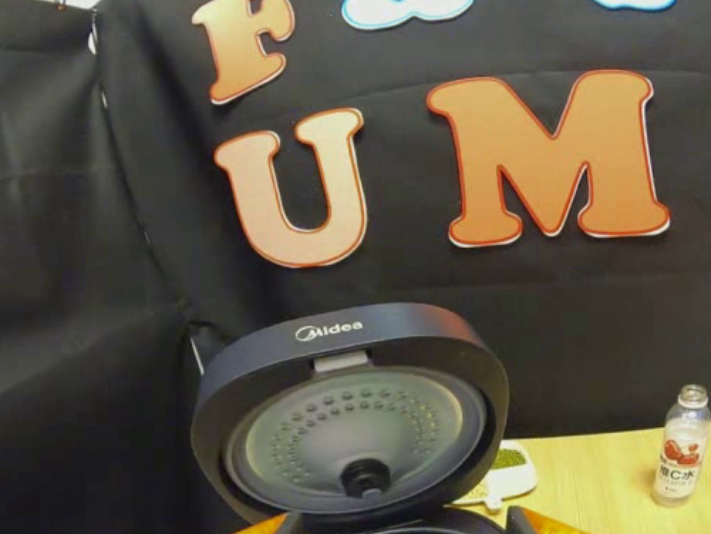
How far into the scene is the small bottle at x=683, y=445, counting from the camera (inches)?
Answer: ~15.5 inches
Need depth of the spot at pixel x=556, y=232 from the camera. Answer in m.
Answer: ~0.644 metres
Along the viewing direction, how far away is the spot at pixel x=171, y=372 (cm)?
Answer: ~96.2 centimetres
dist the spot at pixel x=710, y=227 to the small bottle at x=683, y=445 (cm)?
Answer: ~38.1 centimetres
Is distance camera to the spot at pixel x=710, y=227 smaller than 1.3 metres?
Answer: yes
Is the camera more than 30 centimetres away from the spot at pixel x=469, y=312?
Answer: yes
